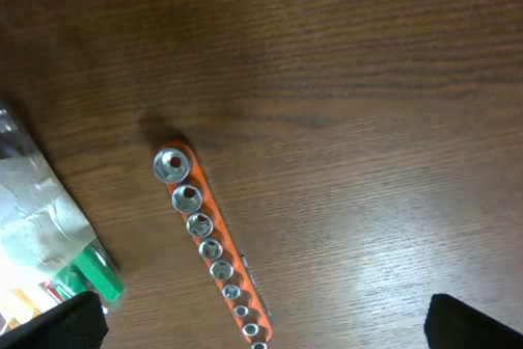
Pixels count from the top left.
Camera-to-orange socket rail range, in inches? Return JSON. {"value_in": 7.2}
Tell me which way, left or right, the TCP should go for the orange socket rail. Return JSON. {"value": "left"}
